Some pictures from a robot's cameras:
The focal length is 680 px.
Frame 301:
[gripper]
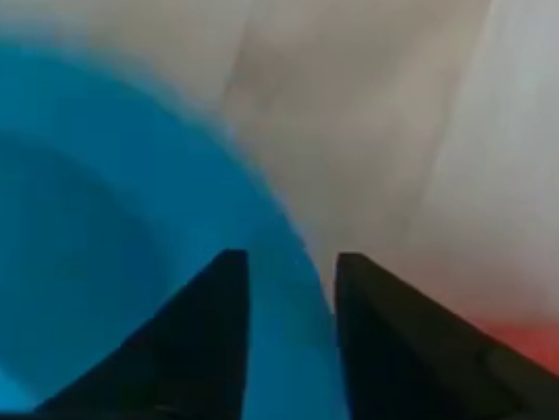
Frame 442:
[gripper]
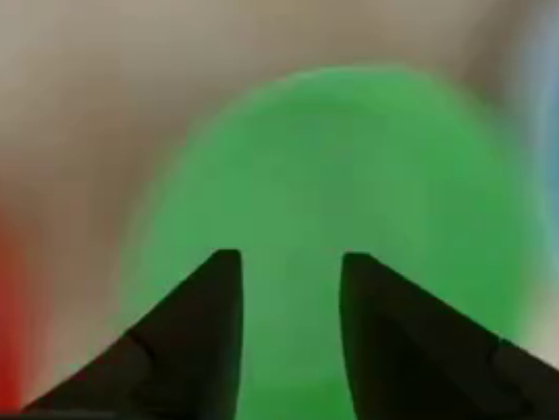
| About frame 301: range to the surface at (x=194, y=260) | 5 inches |
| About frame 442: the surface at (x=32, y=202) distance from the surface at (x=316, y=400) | 4 inches |
